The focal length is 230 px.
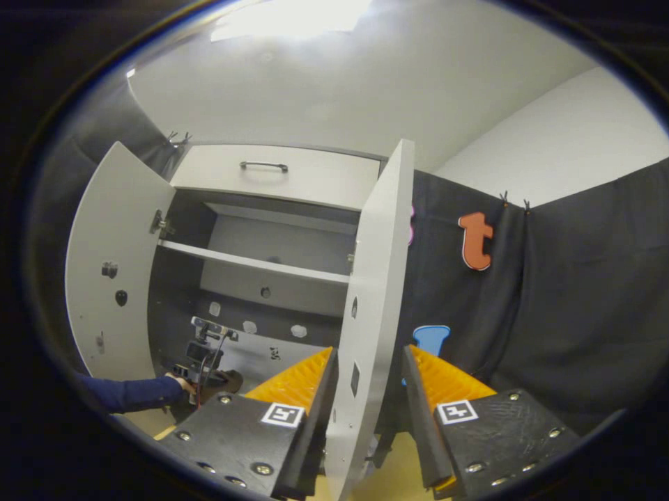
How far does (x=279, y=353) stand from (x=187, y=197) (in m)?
0.585

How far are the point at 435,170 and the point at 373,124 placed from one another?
904 mm

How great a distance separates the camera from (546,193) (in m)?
0.714

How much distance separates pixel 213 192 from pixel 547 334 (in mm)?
1141

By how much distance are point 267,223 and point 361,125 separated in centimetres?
150.6

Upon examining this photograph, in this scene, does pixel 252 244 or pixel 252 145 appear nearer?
pixel 252 145

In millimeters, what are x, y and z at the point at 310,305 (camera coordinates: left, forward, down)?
(78, 672, 193)

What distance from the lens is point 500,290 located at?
661mm

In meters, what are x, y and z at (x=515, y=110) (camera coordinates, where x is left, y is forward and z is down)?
(-1.346, 0.971, -1.305)

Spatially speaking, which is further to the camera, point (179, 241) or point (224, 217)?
point (224, 217)

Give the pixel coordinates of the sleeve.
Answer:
[123,393]

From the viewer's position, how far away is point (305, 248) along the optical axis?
698 mm

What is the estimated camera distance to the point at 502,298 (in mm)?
649

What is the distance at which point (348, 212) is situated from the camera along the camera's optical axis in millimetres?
438

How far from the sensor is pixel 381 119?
5.031ft

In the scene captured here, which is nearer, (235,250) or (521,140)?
(235,250)

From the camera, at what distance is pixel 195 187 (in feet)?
1.424

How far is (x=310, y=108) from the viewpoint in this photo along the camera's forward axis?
1471 millimetres
